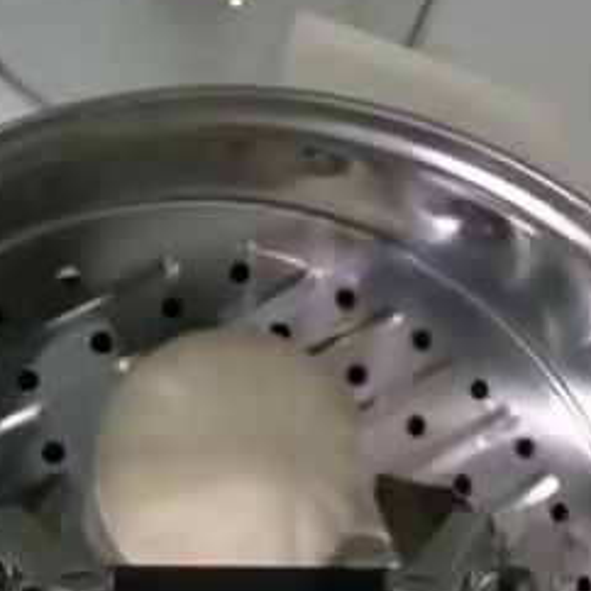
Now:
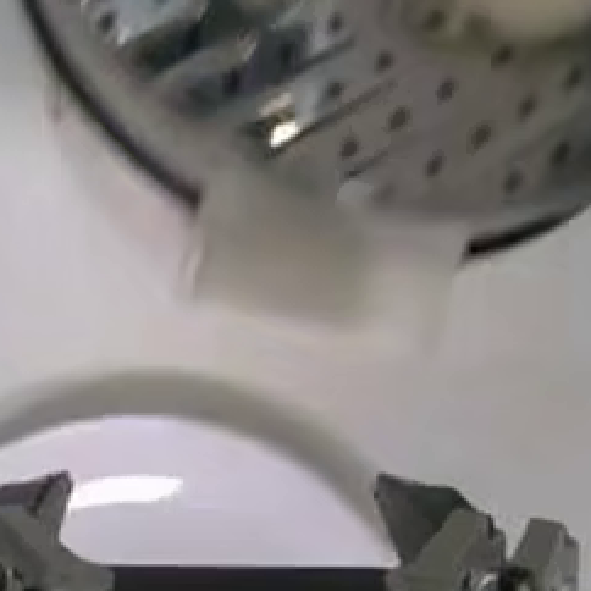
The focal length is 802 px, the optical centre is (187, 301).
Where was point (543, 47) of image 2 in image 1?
out of view
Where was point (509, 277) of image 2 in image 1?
out of view
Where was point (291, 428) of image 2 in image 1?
out of view
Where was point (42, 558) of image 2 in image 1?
on the gripper
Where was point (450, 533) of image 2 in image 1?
on the gripper
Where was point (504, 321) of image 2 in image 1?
out of view
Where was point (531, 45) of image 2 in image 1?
out of view
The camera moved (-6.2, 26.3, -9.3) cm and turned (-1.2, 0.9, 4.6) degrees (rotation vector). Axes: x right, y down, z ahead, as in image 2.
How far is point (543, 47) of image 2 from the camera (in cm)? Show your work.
Same point in image 1: out of view, so can't triangulate
Depth by eye: about 33.0 cm
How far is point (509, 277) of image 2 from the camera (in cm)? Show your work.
Same point in image 1: out of view, so can't triangulate
Depth by eye: about 46.7 cm
